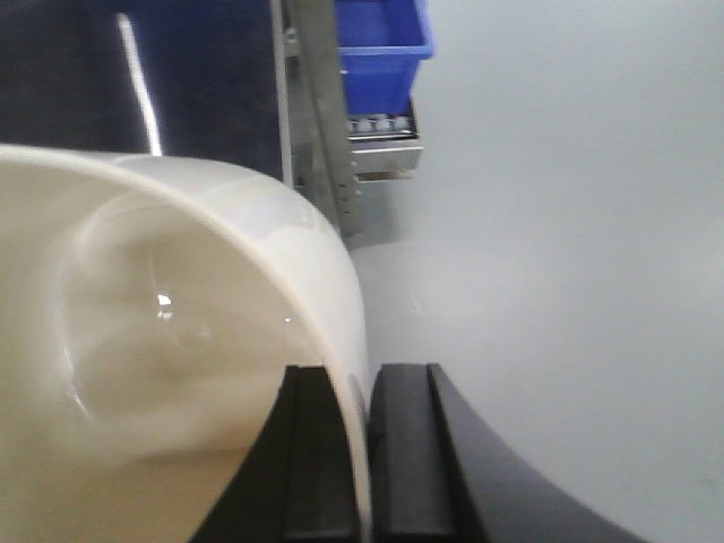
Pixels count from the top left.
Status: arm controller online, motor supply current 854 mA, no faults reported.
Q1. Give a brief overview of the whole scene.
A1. A large, cream-coloured hollow object with a curved rim fills the lower left, very close to the camera, with dark gripper parts at the bottom. Behind it are a dark surface with a bright reflection, a metal frame and a blue container-like object. A plain grey floor takes up most of the right side.

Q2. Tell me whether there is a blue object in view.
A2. Yes, there is a blue object near the top of the photo.

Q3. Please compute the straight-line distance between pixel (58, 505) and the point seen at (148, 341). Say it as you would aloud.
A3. Fifty millimetres.

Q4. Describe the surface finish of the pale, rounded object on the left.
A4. Smooth and plain, with shiny highlights

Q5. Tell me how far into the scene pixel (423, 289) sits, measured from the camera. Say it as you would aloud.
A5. One thousand two hundred twenty-two millimetres.

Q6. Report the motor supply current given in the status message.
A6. The motor supply current is 854 mA.

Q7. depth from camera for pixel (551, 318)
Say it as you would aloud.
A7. One thousand one hundred eighty-five millimetres.

